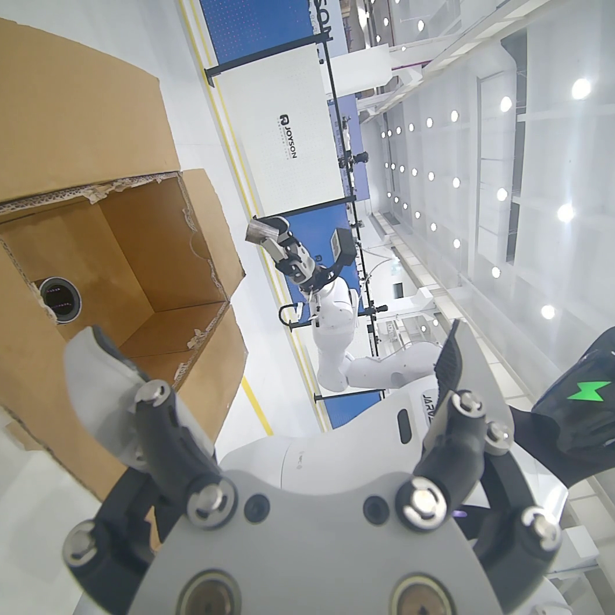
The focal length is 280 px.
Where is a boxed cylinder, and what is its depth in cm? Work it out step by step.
Location: (59, 299)
Edges: (51, 276), (72, 321)
Size in pixels = sqrt((72 - 51)^2 + (321 - 276)^2) = 50 px
True size ≈ 5.1 cm
Depth = focal length * true size / size in pixels = 280 * 5.1 / 50 = 28.6 cm
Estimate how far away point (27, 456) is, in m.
0.291
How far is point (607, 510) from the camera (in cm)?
376.6
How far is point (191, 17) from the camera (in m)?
2.164
